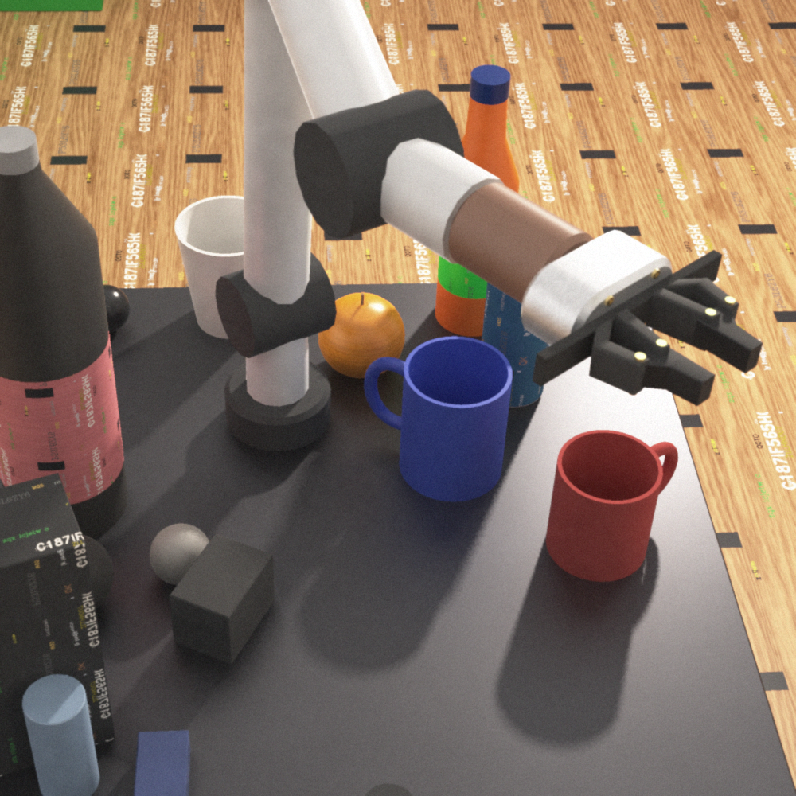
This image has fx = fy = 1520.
width of the ball at pixel <176, 551>? Answer: about 1.3 inches
Not the length, the width: how wide is the mug at pixel <601, 524>? Answer: about 2.8 inches
Could you tell me how long the mug at pixel <601, 524> is in the real world? Answer: about 4.2 inches
What's the range from the camera to the mug at pixel <601, 524>? Answer: about 40.9 inches
